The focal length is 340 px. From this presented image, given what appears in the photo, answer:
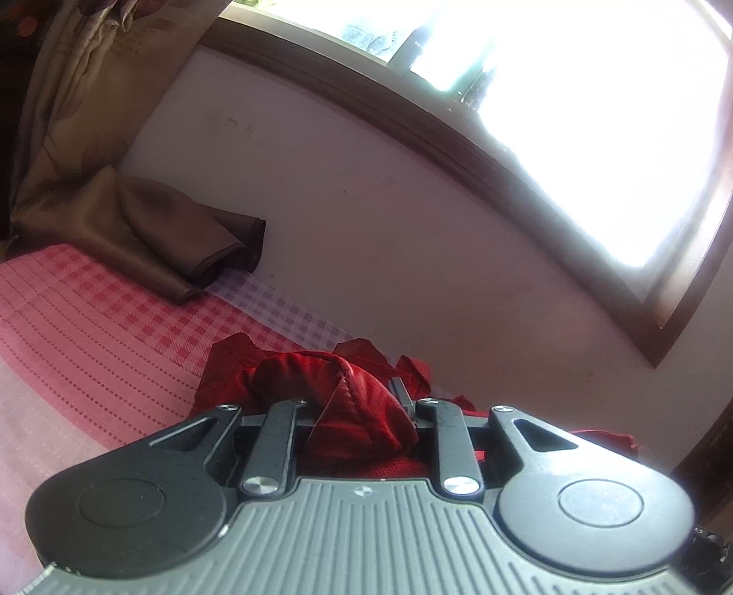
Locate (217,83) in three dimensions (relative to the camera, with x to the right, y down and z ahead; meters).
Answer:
(-0.235, -0.362, 0.444)

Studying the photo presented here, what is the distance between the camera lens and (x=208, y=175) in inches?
20.31

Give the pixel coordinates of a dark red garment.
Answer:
[348, 403]

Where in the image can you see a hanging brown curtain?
[69, 115]

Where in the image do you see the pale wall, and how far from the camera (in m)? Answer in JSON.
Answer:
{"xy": [367, 220], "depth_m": 0.537}

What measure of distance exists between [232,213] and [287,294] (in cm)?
16.7

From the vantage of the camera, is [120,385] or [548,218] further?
[548,218]

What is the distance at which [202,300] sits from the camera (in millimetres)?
447

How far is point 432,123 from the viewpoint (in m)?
0.46

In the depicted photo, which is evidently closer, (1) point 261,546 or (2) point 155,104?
(1) point 261,546

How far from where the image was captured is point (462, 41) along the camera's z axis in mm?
448

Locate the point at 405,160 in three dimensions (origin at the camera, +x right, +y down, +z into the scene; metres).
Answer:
(0.065, -0.224, 0.498)

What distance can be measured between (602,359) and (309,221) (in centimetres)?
60.9

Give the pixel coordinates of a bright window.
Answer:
[596,115]

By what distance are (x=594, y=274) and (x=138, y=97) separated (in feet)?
2.76

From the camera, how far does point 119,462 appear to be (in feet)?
0.20

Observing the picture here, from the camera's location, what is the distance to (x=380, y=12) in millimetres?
450

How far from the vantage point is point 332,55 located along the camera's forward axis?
406 millimetres

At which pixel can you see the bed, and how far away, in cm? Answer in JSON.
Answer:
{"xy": [92, 330], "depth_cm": 27.6}

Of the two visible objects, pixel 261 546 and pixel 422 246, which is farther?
pixel 422 246

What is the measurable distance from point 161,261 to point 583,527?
1.646 ft

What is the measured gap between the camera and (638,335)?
0.53 metres
